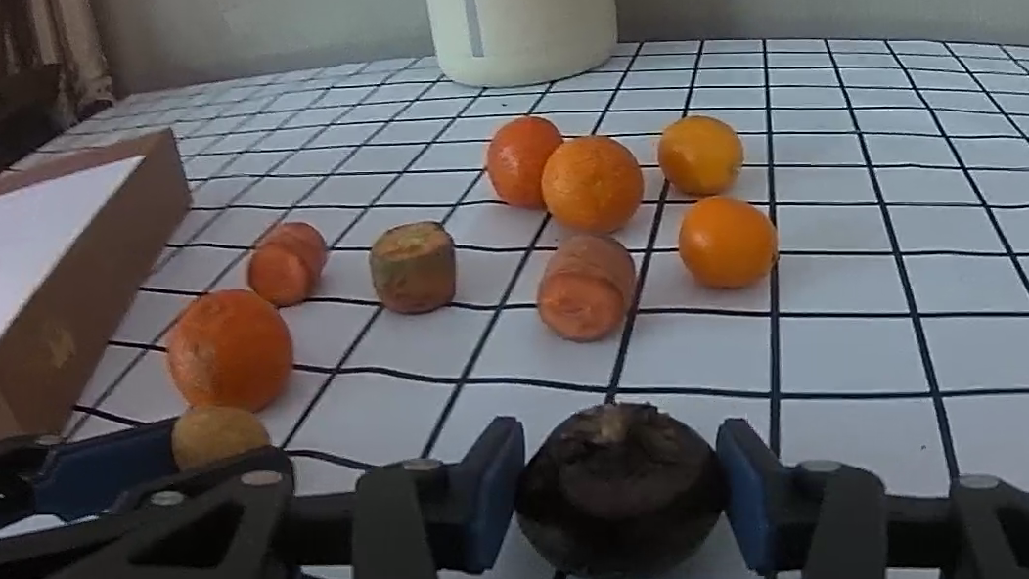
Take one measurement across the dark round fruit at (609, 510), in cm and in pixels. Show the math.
Physical size ≈ 3.5 cm
Edge pixels: (563, 571), (678, 420)
Size in the image = √((678 − 563)² + (571 − 420)²) = 190 px
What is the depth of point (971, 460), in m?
0.173
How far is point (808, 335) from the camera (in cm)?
22.8
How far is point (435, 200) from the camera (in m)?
0.340
